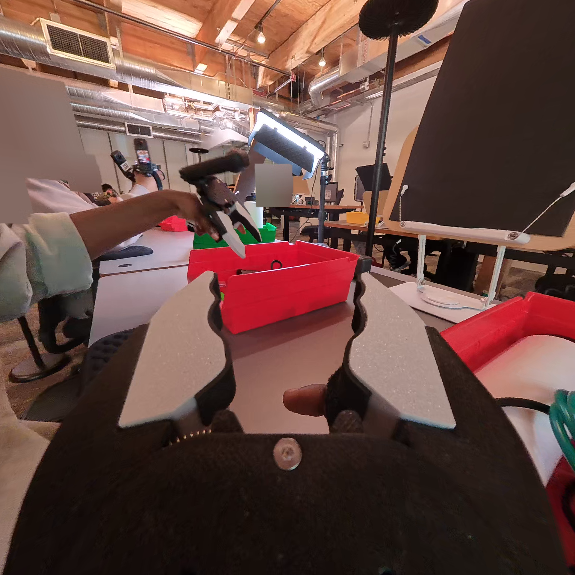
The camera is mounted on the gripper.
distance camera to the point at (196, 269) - 20.0 inches
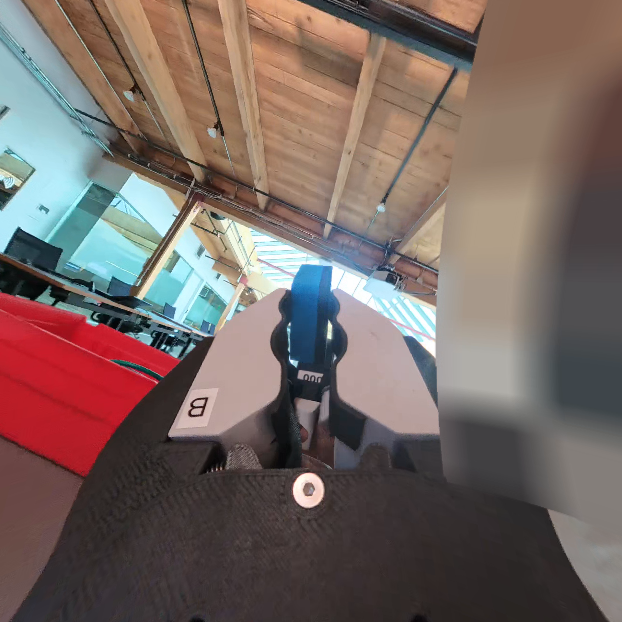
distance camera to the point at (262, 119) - 127.5 inches
